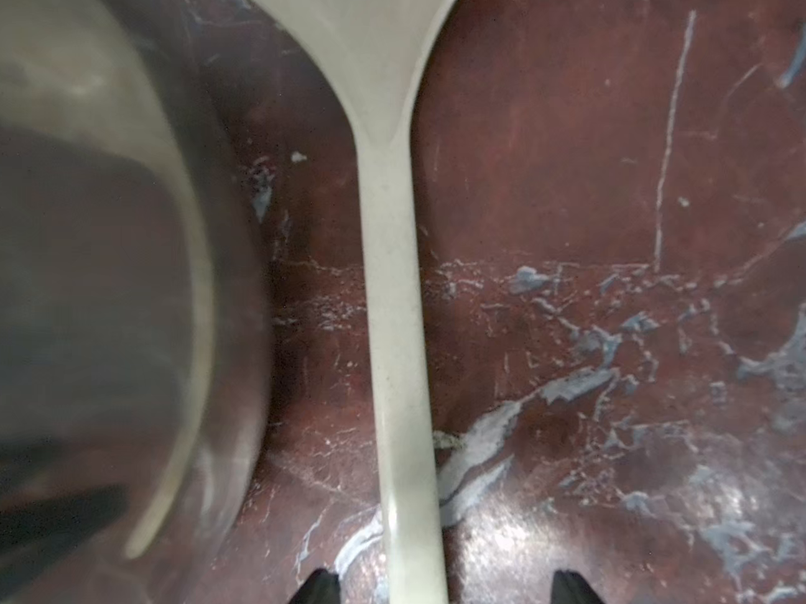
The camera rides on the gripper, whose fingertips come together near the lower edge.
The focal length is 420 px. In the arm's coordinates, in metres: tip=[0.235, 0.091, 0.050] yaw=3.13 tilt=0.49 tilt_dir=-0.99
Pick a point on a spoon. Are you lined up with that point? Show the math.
Spoon: pixel (364, 32)
Spot straight below the gripper: (479, 513)
Error right in the picture ≈ -0.033 m
Error up in the picture ≈ 0.136 m
Picture right, in the arm's axes = (cos(yaw), sin(yaw)) = (cos(3.13), sin(3.13)) = (-1.000, 0.012)
Picture up, in the arm's axes = (-sin(yaw), cos(yaw)) = (-0.012, -1.000)
Move = error right · picture right + error up · picture up = -0.033 · (-1.000, 0.012) + 0.136 · (-0.012, -1.000) = (0.031, -0.136) m
Goal = tip + move = (0.235, 0.091) + (0.031, -0.136) = (0.266, -0.045) m
Length of the move = √(0.031² + (-0.136)²) = 0.139 m
Lined up (within 0.02 m)? 0.139 ≥ 0.02, so no
